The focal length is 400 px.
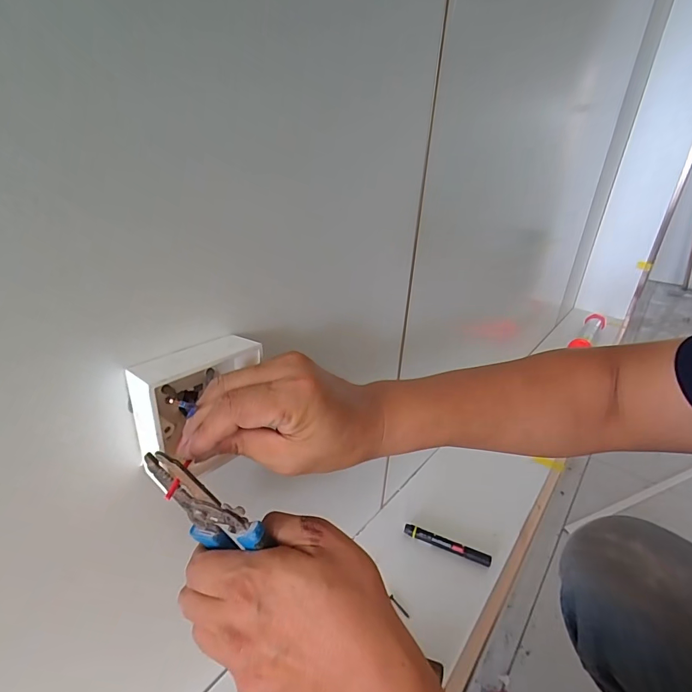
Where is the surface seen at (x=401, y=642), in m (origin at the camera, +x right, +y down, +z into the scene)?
(0.030, 0.162, 0.217)

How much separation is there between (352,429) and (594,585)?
0.337m

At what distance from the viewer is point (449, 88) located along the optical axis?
84.3 cm

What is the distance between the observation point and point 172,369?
0.246 meters

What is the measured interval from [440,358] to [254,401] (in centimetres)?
111.4

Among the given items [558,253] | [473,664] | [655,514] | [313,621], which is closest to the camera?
[313,621]

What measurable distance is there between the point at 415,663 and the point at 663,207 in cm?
178.1

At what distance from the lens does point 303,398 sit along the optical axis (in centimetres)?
23.8

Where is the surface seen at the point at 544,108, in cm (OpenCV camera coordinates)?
(59.2, -70.6, 118.0)

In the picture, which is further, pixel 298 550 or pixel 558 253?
pixel 558 253

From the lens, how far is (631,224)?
4.953 ft

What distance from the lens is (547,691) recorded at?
618mm

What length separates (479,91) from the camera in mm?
940

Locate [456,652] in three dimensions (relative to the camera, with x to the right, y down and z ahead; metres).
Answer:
(0.136, 0.379, 0.489)

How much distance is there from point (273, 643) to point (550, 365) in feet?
0.933

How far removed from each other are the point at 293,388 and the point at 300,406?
12mm

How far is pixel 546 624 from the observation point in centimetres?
70.1

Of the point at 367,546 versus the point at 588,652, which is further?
the point at 367,546

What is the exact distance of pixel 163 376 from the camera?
239 millimetres

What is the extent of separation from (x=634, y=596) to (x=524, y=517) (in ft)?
0.956

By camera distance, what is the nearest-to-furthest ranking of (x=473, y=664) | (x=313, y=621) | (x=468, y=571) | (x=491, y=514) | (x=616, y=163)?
(x=313, y=621) → (x=473, y=664) → (x=468, y=571) → (x=491, y=514) → (x=616, y=163)

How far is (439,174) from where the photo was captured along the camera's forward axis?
4.396 feet

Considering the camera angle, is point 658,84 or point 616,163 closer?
point 658,84
